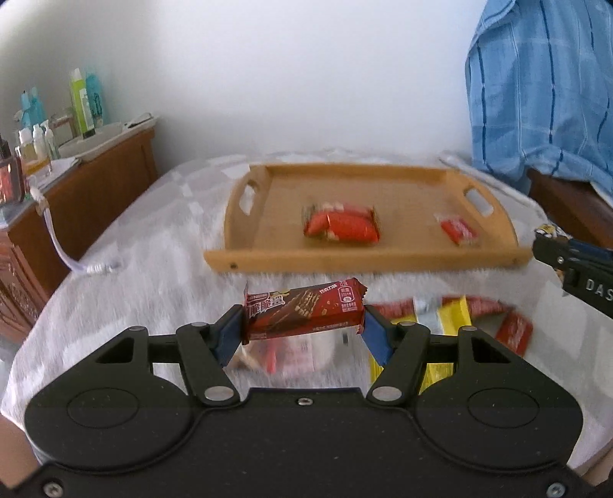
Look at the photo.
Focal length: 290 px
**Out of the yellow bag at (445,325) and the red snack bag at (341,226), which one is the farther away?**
The red snack bag.

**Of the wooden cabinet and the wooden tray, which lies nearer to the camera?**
The wooden tray.

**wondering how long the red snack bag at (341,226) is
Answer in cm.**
8.3 cm.

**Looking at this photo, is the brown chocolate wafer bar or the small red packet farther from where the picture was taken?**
The small red packet.

